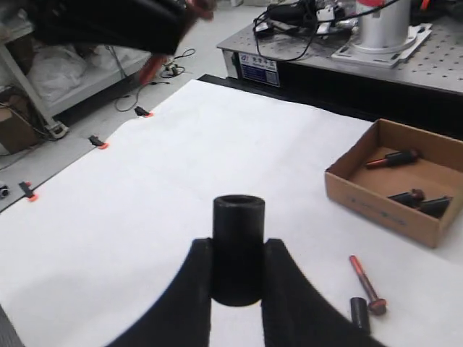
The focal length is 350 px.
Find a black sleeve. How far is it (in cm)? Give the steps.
Pixel: (238, 217)
Edges: (236, 306), (238, 194)
Size in the image = sqrt((238 - 236)^2 + (306 - 194)^2) = 112 px
True size ≈ 3.4 cm
Depth = focal length * true size / size in the image = 350 * 3.4 / 112 = 10.6 cm
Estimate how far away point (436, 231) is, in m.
0.377
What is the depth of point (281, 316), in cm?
7.7
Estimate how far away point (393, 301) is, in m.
0.377
